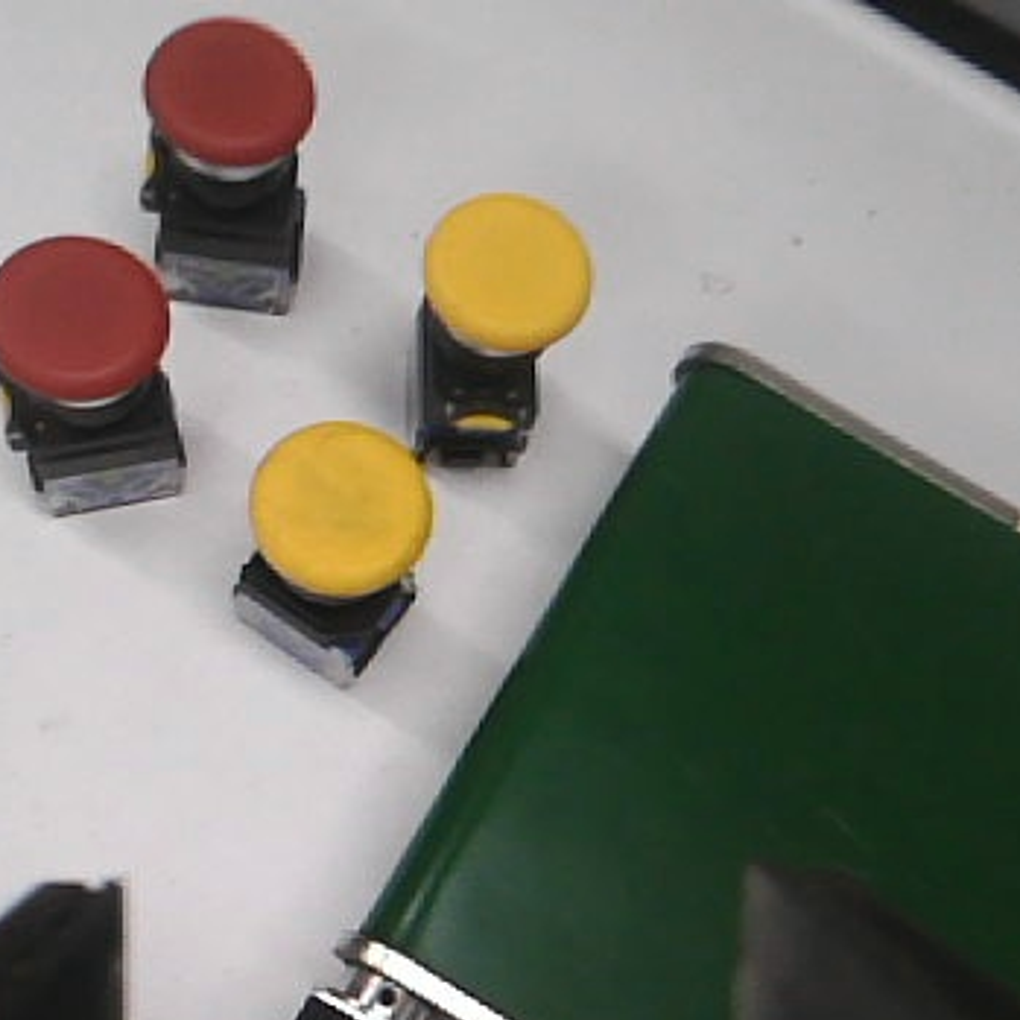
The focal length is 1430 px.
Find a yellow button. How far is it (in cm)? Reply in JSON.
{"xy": [507, 264], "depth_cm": 31.5}
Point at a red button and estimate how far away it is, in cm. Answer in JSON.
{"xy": [229, 86], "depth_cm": 32.0}
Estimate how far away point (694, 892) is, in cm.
28.6
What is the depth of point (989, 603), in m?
0.313
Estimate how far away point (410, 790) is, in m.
0.353
